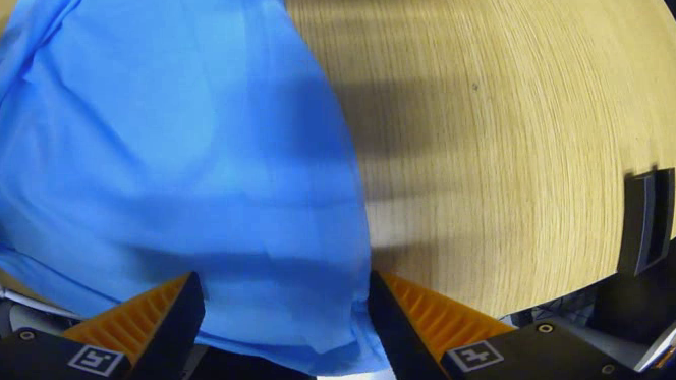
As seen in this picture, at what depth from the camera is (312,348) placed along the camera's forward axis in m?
0.154

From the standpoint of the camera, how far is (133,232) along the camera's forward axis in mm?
144

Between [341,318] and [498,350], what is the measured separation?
88 mm

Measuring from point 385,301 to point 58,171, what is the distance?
0.192 meters

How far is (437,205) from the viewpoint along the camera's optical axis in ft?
0.510

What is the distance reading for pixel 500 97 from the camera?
155 millimetres

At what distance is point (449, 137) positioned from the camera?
15.5 centimetres

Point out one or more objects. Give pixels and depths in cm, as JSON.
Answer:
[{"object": "shirt", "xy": [165, 103], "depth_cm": 14.2}]

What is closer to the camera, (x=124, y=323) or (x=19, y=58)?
(x=124, y=323)

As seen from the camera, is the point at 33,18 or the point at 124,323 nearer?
the point at 124,323

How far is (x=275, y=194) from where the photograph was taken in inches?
5.70

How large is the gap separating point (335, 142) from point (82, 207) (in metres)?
0.144

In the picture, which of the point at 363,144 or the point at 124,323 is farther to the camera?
the point at 363,144

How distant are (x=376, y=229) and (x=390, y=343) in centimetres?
6.1

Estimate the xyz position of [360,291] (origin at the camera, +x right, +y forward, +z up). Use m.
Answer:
(0.013, 0.154, -0.057)

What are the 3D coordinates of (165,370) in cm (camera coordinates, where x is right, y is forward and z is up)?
(-5.6, 8.9, -7.7)

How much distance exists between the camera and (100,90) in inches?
5.45

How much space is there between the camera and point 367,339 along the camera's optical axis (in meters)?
0.154
